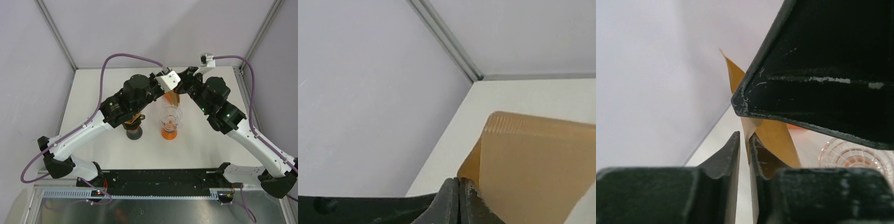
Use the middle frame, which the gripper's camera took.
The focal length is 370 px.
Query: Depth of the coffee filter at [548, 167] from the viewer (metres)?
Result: 0.156 m
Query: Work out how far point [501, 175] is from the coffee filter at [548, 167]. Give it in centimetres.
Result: 2.0 cm
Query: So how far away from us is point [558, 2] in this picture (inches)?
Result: 27.1 in
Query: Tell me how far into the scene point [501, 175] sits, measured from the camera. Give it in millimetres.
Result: 159 mm
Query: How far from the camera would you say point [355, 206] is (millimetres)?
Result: 152 mm
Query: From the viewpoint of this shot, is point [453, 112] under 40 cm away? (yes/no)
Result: no
